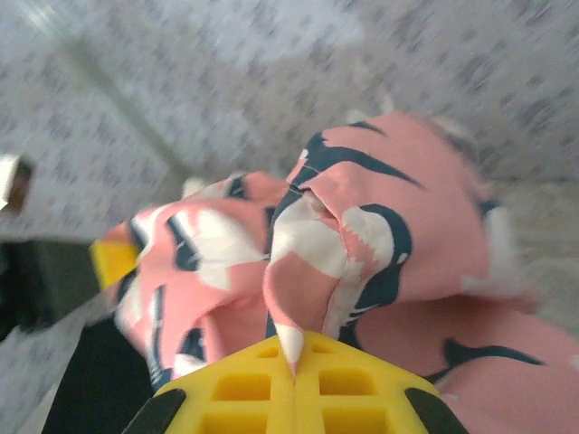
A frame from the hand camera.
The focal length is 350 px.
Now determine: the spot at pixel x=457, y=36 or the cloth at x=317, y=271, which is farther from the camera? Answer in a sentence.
Between the spot at pixel x=457, y=36 and the cloth at x=317, y=271, the more distant from the lens is the spot at pixel x=457, y=36.
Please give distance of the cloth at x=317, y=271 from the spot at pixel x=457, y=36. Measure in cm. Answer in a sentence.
The actual distance between the cloth at x=317, y=271 and the spot at pixel x=457, y=36 is close to 37.8 centimeters.
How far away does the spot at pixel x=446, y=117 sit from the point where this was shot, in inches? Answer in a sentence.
From the lens, the spot at pixel x=446, y=117 is about 17.6 inches away.
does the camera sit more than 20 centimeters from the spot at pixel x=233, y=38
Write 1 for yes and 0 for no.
1
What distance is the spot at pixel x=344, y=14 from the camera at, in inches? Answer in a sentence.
The spot at pixel x=344, y=14 sits 15.9 inches from the camera.
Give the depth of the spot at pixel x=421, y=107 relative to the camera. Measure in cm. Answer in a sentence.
The z-distance from the camera to the spot at pixel x=421, y=107 is 45.2 centimeters.
